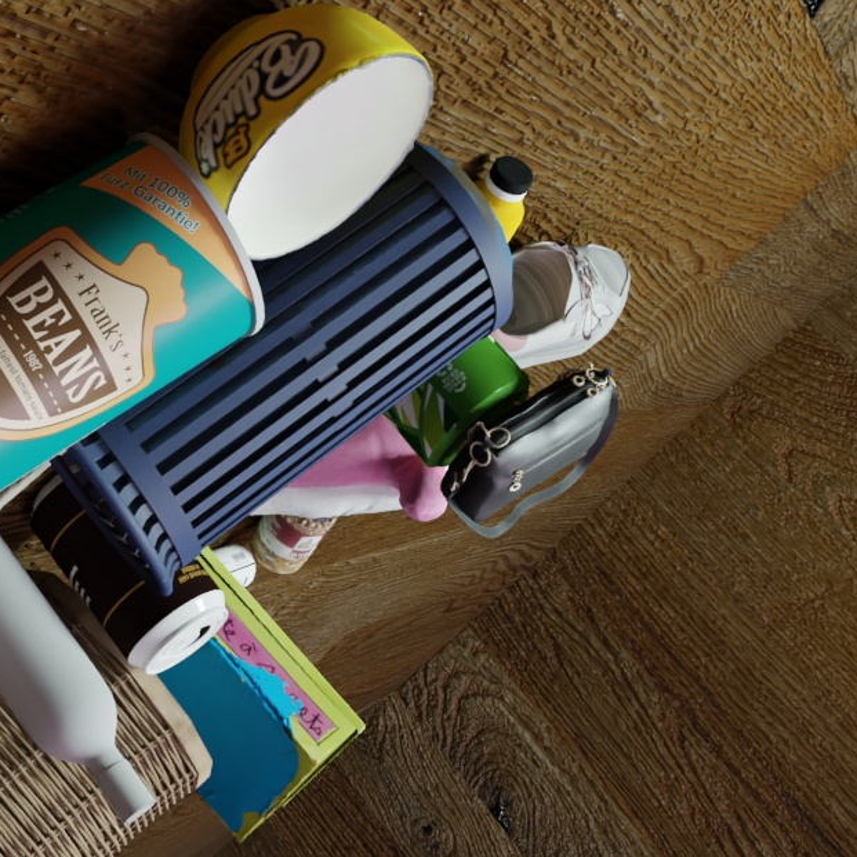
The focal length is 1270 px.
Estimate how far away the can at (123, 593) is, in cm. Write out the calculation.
Edge pixels: (55, 476), (189, 657)
Actual size ~ 14.0 cm
Size in the image = sqrt((189 - 55)**2 + (657 - 476)**2) = 225 px
Depth = focal length * actual size / size in the image = 1270 * 14.0 / 225 = 79.0 cm
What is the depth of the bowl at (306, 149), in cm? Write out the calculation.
Edge pixels: (205, 184), (416, 49)
Actual size ~ 11.1 cm
Size in the image = sqrt((416 - 205)**2 + (184 - 49)**2) = 250 px
Depth = focal length * actual size / size in the image = 1270 * 11.1 / 250 = 56.4 cm
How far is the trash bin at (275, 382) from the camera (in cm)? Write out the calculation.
Edge pixels: (94, 522), (484, 204)
Actual size ~ 26.5 cm
Size in the image = sqrt((484 - 94)**2 + (522 - 204)**2) = 503 px
Depth = focal length * actual size / size in the image = 1270 * 26.5 / 503 = 66.9 cm
